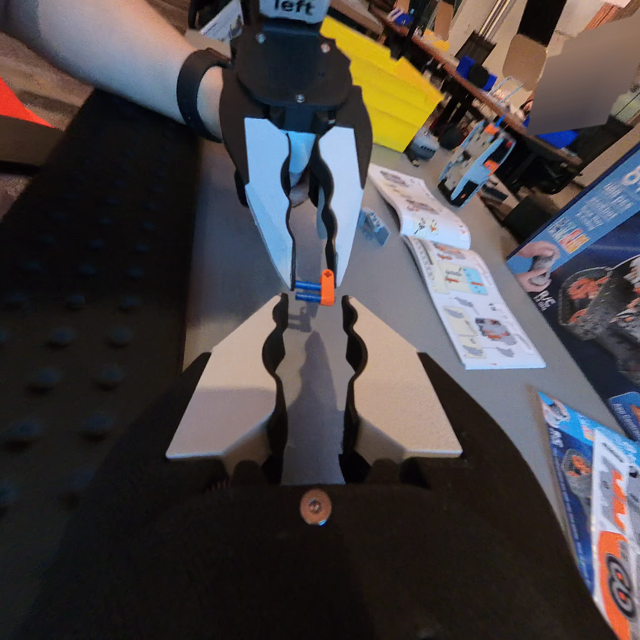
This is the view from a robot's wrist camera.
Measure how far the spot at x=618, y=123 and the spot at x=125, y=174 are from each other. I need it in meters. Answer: 3.612
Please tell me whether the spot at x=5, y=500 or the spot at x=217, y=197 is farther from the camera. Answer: spot at x=217, y=197
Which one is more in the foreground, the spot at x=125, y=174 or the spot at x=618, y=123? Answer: spot at x=125, y=174
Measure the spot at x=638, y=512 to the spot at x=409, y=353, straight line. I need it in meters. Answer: 0.302
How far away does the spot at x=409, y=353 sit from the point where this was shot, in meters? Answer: 0.093
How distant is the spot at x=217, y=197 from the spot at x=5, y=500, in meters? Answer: 0.244
